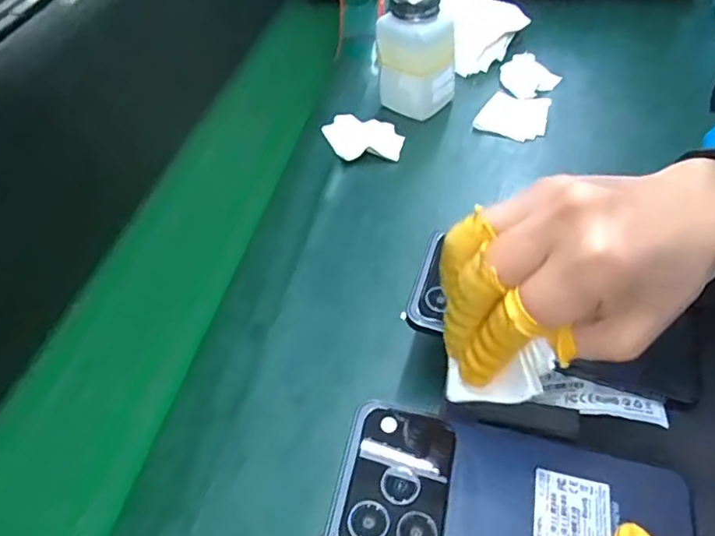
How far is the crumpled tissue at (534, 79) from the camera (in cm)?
56.3
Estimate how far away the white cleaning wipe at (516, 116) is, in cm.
52.7
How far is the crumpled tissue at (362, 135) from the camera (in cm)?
51.5
